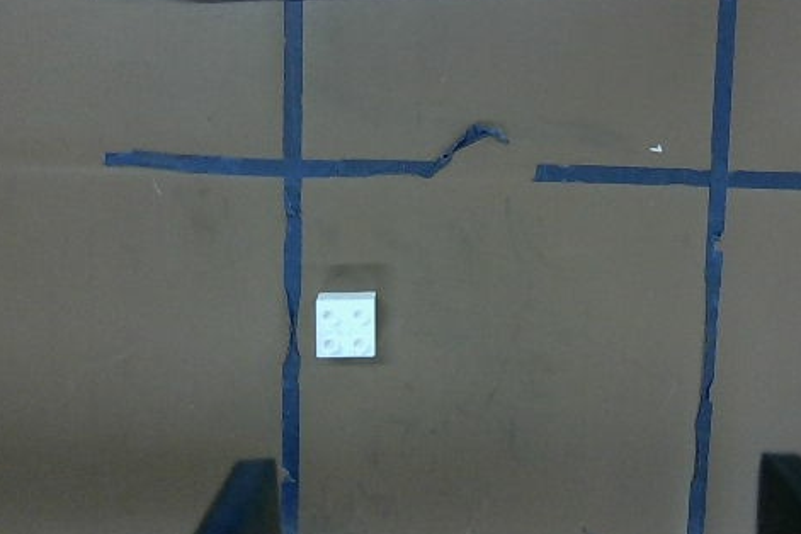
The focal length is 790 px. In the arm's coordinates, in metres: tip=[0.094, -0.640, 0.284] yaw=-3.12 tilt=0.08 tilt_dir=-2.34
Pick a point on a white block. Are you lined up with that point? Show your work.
White block: at (344, 312)
Going straight down, the gripper lands at: (449, 268)
Gap right in the image ≈ -0.058 m
Gap up in the image ≈ -0.020 m
Image right, in the arm's axes = (cos(yaw), sin(yaw)) = (cos(-3.12), sin(-3.12)) = (-1.000, -0.022)
Image up, in the arm's axes = (-sin(yaw), cos(yaw)) = (0.022, -1.000)
Move = gap right × image right + gap up × image up = -0.058 × (-1.000, -0.022) + (-0.020) × (0.022, -1.000) = (0.058, 0.021) m
New position = tip + move = (0.094, -0.640) + (0.058, 0.021) = (0.152, -0.619) m
Distance to move = √(0.058² + 0.021²) = 0.062 m
Lined up (within 0.02 m)? 0.062 ≥ 0.02, so no
